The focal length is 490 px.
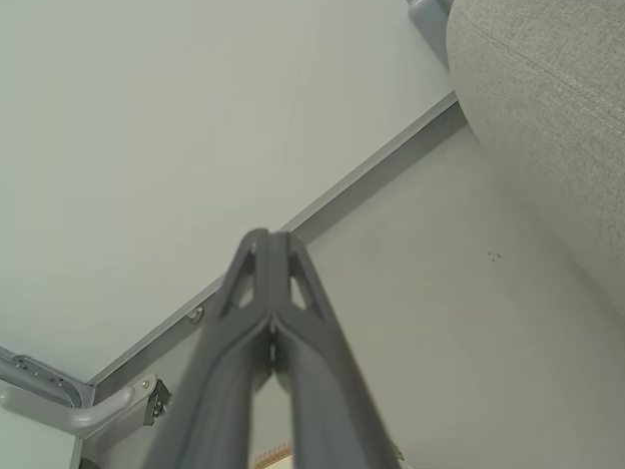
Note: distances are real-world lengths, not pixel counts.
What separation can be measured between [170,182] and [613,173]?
0.610 meters

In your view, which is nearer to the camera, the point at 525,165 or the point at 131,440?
the point at 525,165

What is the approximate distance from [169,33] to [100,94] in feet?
0.423

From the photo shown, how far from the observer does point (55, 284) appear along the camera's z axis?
2.652ft

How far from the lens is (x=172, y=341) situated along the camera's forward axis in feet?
3.158

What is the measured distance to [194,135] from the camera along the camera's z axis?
0.702m

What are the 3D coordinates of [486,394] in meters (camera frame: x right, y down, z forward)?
(0.179, 0.165, 0.543)

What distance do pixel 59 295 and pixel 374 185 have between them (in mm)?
576

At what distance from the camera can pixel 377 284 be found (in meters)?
0.723

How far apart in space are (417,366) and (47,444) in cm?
63.6

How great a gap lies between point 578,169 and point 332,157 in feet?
1.680

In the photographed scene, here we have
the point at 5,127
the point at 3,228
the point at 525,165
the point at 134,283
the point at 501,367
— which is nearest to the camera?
the point at 525,165

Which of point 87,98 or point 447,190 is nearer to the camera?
point 87,98

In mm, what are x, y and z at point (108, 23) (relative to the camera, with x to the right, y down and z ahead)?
(-259, -270, 587)

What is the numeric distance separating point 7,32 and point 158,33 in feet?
0.628

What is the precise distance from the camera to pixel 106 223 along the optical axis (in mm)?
759

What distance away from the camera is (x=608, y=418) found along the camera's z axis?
0.461m

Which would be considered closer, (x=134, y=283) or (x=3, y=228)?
(x=3, y=228)

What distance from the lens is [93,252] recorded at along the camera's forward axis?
786 mm

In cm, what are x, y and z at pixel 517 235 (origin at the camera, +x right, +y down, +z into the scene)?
(24.6, 0.0, 62.5)

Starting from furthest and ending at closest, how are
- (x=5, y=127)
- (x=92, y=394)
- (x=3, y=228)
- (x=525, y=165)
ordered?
(x=92, y=394) > (x=3, y=228) > (x=5, y=127) > (x=525, y=165)

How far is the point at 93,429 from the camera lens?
2.803 ft

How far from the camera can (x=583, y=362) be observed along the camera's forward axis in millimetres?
501
